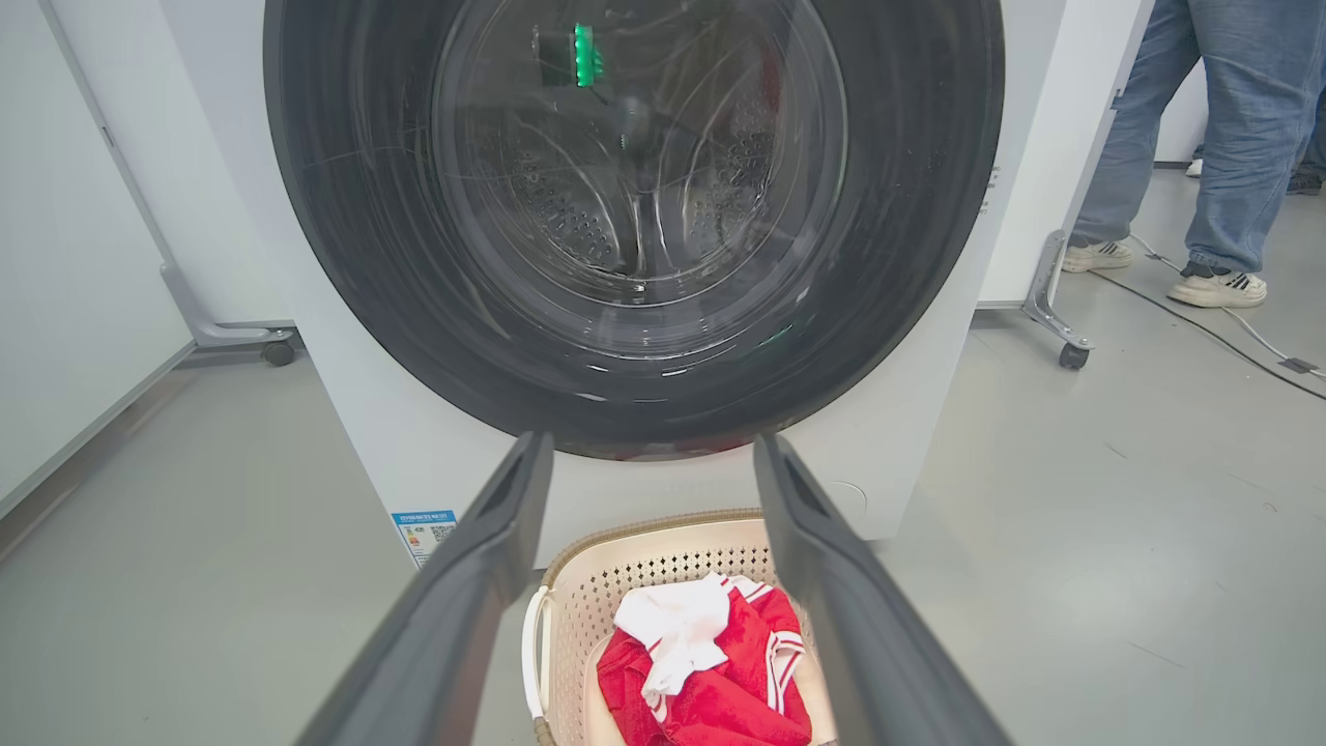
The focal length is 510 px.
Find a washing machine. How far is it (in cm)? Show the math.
Location: (618, 208)
Edge pixels: (284, 282), (979, 282)
Apparent span = 979 − 284 = 695 px
Actual span ≈ 53.5 cm
Depth = focal length × actual span ÷ apparent span = 510 × 53.5 ÷ 695 = 39.3 cm
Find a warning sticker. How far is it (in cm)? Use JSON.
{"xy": [426, 526], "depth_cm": 52.2}
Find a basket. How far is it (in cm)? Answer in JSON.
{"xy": [656, 552], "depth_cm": 49.1}
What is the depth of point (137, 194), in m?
0.782
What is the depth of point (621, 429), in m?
0.416
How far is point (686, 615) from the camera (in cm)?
41.8
